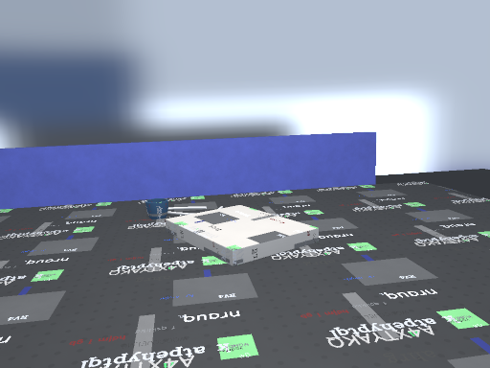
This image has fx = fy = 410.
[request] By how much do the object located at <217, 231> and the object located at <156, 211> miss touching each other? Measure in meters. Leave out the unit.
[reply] 0.09
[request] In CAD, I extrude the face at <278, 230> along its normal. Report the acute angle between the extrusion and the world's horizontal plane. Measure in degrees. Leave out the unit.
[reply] 90
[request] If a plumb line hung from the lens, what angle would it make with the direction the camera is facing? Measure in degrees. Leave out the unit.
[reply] 80
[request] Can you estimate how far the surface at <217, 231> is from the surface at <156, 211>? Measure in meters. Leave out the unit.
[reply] 0.24
